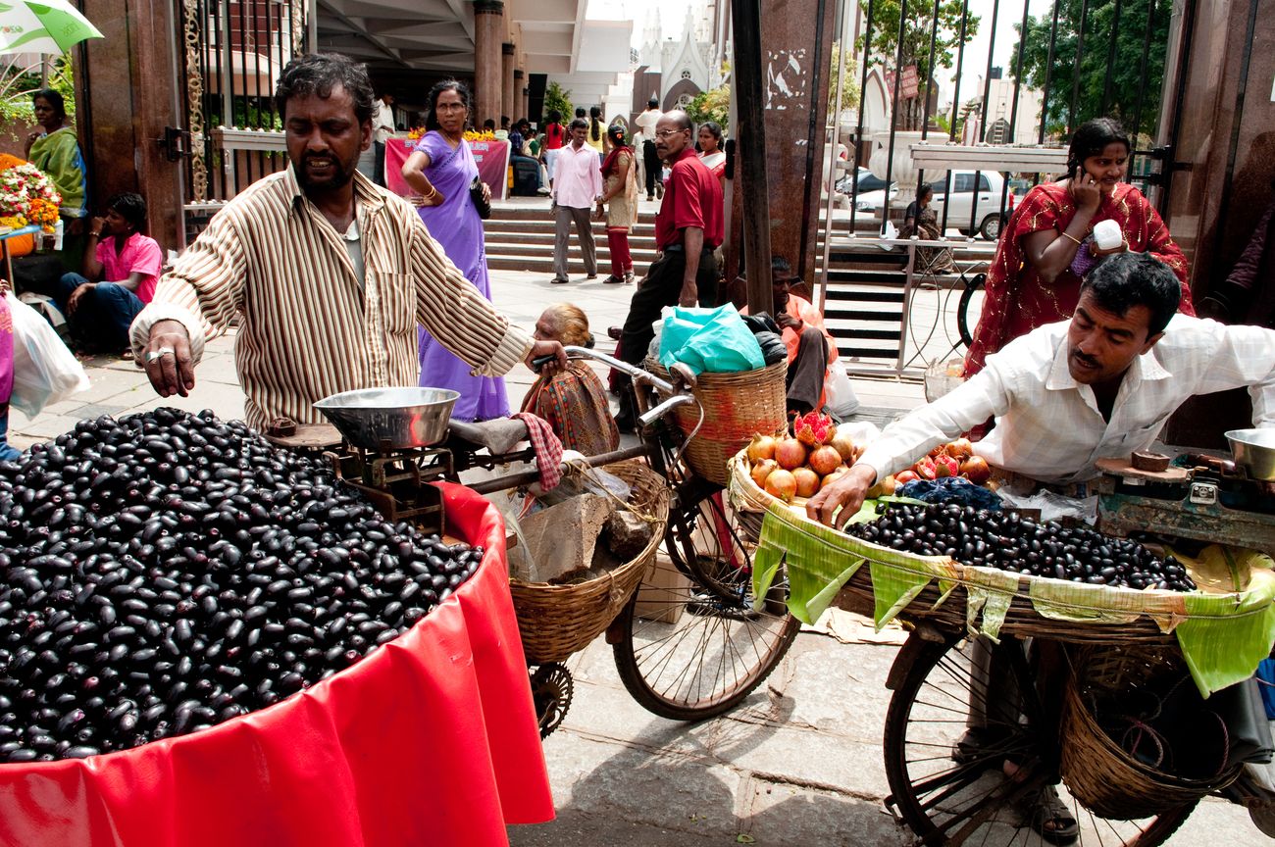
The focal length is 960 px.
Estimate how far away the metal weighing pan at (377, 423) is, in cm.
190.9
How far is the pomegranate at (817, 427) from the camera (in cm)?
271.1
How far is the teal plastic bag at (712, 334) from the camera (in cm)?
286.9
